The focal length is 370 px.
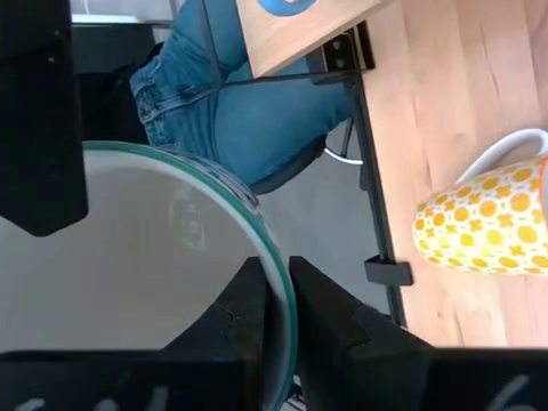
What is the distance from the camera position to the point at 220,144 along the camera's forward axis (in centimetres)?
72.1

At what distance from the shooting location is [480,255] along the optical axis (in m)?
0.29

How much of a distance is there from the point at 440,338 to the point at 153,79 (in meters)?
0.62

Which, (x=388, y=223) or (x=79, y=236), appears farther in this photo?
(x=388, y=223)

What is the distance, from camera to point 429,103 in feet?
1.17

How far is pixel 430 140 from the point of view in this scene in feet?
1.20

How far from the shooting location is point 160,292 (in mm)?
134

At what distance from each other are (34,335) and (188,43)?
0.64 m

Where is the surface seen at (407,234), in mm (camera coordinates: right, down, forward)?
(142, 31, 407)

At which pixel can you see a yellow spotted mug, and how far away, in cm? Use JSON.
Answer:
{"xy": [512, 216], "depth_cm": 26.1}

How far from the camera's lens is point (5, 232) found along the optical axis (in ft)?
0.34

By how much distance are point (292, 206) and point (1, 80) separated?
1448 millimetres

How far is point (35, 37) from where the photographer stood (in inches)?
2.57

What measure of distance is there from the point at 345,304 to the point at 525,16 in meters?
0.32

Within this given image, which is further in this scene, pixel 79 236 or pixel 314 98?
pixel 314 98

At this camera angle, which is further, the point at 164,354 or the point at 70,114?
the point at 70,114

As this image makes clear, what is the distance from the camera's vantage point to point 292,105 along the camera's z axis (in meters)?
0.64

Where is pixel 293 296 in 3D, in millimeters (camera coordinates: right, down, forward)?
(5, 22, 88)
